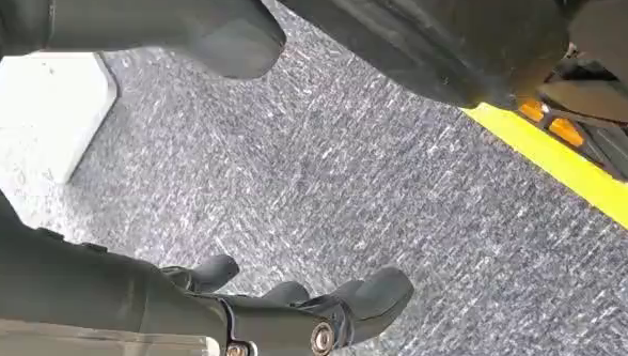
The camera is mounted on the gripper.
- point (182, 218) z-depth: 103.6 centimeters
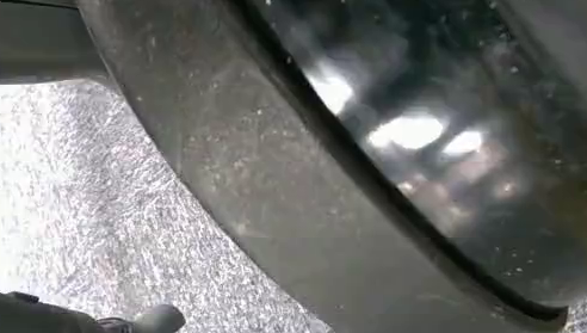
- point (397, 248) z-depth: 6.1 centimeters
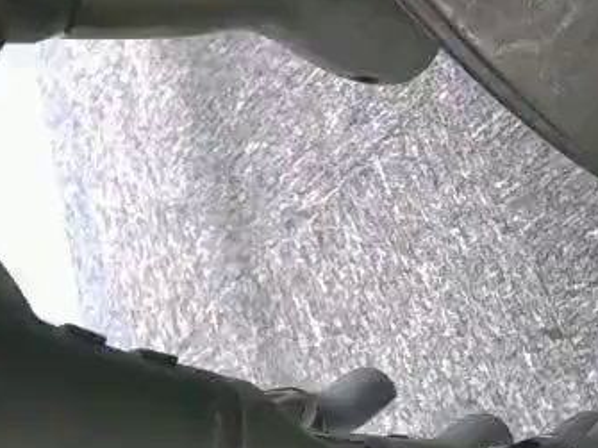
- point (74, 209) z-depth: 166.3 centimeters
